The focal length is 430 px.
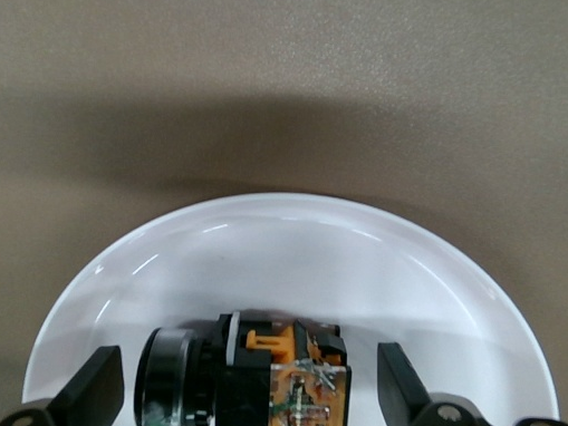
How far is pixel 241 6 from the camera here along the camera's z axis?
13.6 cm

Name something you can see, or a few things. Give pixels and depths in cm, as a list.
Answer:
- orange switch (253, 388): 13.4 cm

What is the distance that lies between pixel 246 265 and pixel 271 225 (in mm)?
18

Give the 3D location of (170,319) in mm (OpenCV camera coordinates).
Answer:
(-42, 39, 159)

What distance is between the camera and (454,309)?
152mm

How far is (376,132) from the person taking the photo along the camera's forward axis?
0.144 metres

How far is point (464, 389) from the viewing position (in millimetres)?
161

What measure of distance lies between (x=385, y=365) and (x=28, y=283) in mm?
133

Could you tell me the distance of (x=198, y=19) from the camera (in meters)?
0.137

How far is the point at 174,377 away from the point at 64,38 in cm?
11.6

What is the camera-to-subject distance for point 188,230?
5.66 inches

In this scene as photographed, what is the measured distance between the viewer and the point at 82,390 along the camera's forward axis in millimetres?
122

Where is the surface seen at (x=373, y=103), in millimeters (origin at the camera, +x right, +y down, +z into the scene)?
(30, -37, 142)

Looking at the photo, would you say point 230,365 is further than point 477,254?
No

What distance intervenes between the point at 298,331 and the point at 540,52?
12.1 centimetres

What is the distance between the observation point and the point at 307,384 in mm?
136
